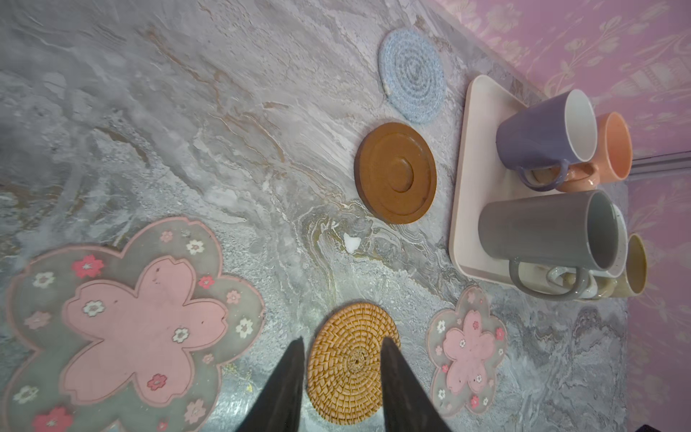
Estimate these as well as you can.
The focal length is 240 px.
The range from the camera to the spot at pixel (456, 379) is 0.310 m.
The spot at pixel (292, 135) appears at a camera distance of 0.235 m.
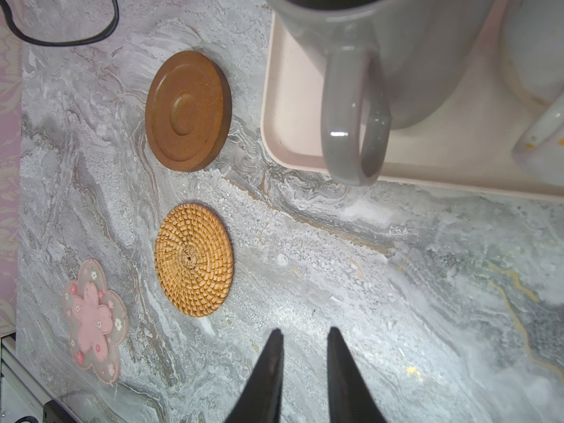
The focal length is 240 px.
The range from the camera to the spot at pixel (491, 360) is 0.136 m.
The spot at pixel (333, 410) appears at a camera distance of 0.074 m.
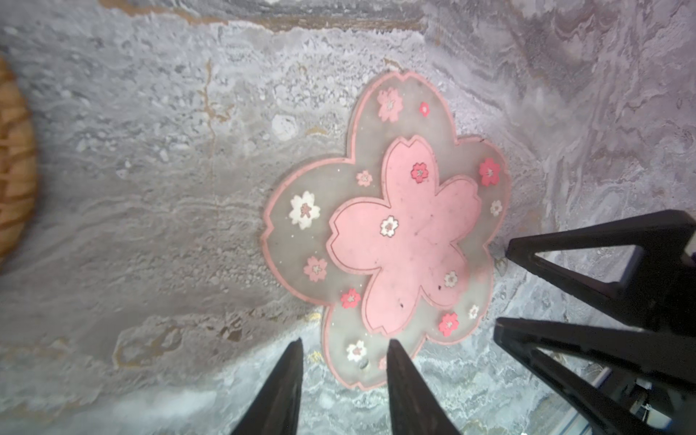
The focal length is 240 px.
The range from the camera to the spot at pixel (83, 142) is 0.079 m.
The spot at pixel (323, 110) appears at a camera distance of 0.109 m.
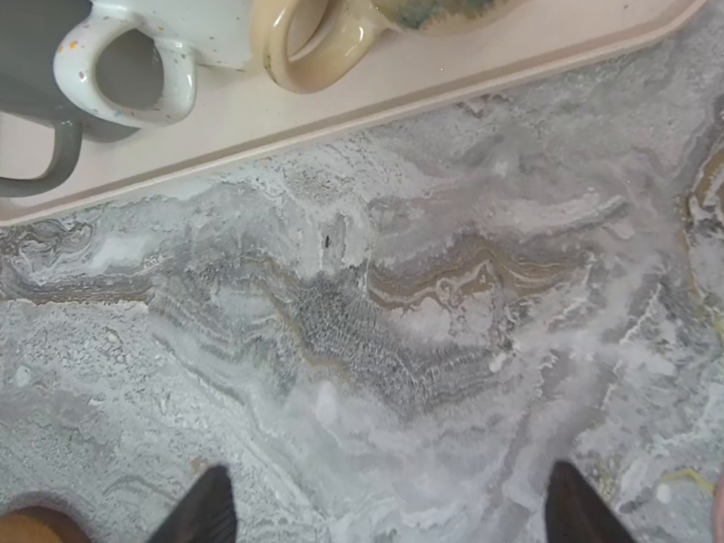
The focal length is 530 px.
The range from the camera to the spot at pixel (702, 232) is 0.178 m.
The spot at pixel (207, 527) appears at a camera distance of 0.089 m.
